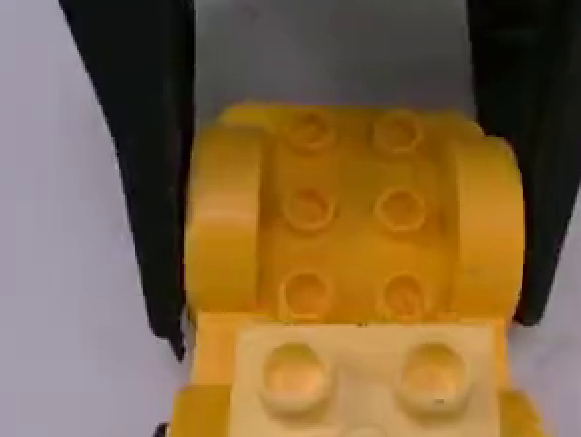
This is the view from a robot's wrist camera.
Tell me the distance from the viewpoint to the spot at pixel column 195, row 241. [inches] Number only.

4.8

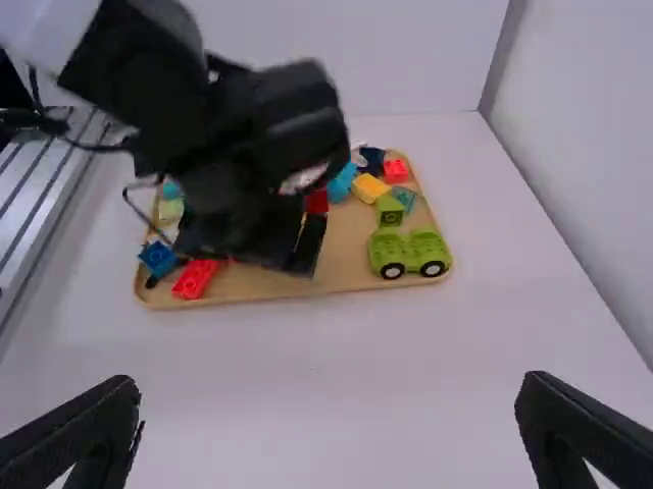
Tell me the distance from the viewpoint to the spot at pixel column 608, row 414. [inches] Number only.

2.7

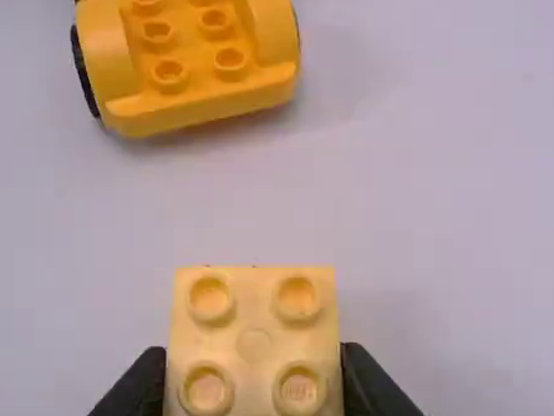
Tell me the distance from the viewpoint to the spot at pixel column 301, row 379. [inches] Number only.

3.4

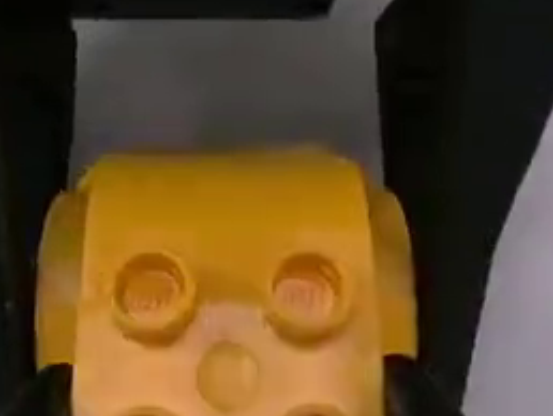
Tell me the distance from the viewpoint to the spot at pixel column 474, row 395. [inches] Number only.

5.8

